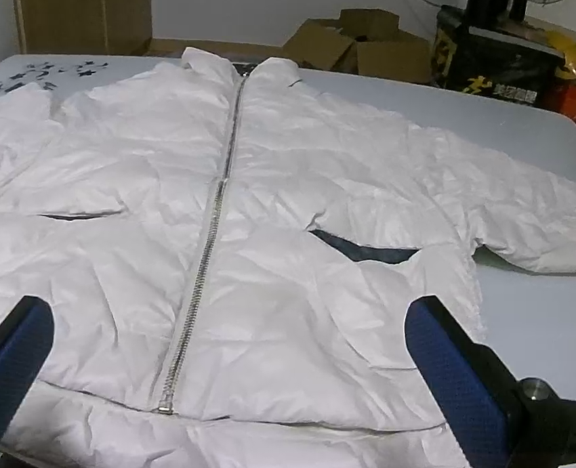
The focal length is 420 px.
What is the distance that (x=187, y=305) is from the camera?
12.05 inches

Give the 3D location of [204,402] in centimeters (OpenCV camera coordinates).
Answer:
(-5.2, 11.4, 25.8)

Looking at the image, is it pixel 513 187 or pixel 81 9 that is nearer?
pixel 513 187

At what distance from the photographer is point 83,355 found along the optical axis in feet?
0.840

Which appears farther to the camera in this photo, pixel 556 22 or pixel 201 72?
pixel 556 22

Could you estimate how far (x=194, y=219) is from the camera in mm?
366

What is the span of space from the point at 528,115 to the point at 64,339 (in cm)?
90.0

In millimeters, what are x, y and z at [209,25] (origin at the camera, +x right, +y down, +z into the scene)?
(-372, -1029, 1845)

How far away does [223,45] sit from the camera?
6.204ft

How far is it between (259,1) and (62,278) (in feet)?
6.075

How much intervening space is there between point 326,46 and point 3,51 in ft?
3.574

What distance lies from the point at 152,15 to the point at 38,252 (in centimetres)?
193.9

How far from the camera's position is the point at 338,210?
413mm

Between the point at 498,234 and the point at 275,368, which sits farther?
the point at 498,234

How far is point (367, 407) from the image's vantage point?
0.263 meters

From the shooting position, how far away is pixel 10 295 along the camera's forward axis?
273 mm

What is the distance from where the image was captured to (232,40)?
1.894m

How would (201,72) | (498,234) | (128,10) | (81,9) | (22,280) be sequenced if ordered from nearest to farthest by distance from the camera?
(22,280) → (498,234) → (201,72) → (81,9) → (128,10)

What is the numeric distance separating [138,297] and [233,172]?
0.657 ft

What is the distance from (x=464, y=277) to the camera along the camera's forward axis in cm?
35.8

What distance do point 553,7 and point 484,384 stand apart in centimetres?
229.3

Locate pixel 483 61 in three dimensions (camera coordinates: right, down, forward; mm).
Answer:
(815, -658, 1444)

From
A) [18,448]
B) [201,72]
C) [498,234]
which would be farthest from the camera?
[201,72]
